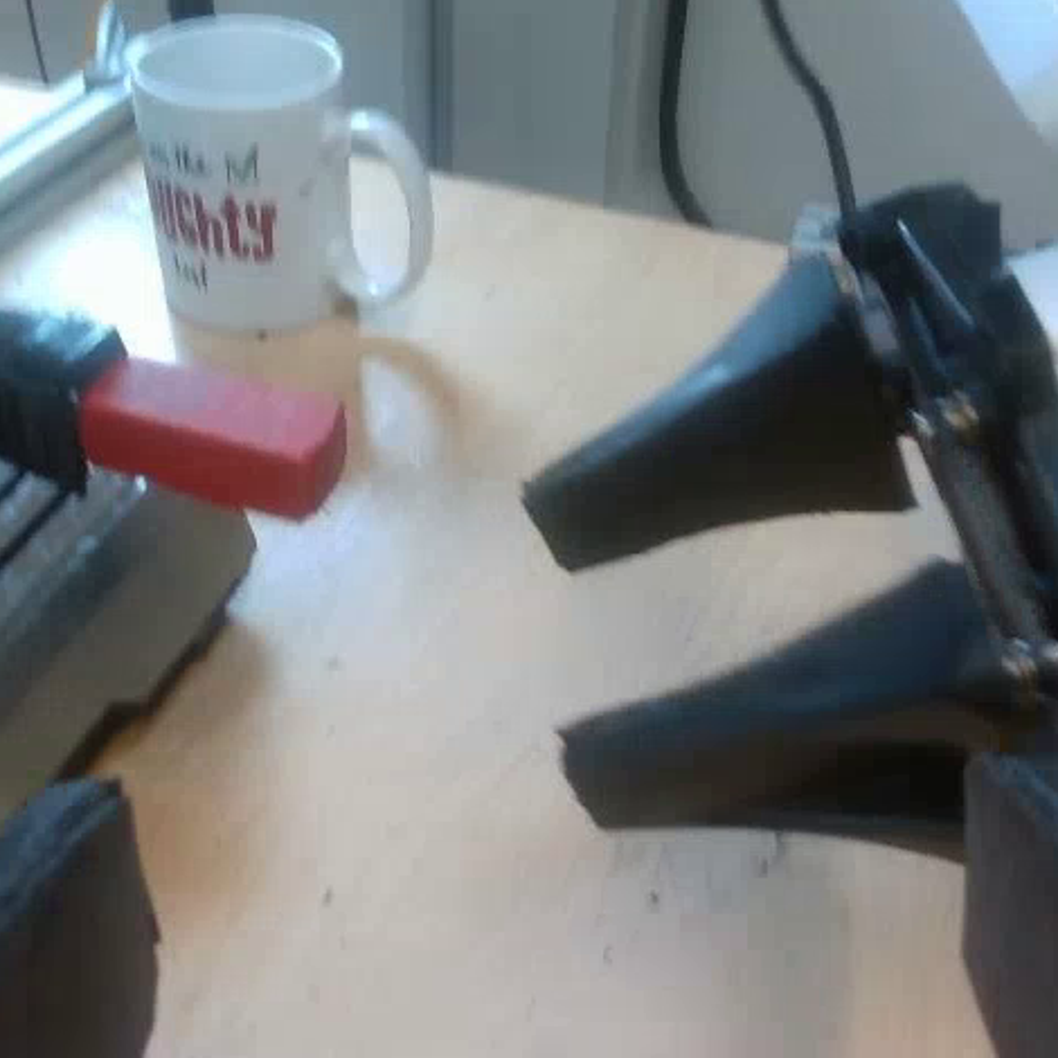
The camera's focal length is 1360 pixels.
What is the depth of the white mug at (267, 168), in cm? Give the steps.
True size ≈ 10.3 cm
Opposite edges: (150, 188), (412, 144)
Size in the image = √((412 − 150)² + (188 − 144)²) = 266 px
Depth = focal length × true size ÷ size in the image = 1360 × 10.3 ÷ 266 = 52.7 cm
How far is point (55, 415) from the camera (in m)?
0.259
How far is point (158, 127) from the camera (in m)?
0.509
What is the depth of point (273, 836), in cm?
37.1
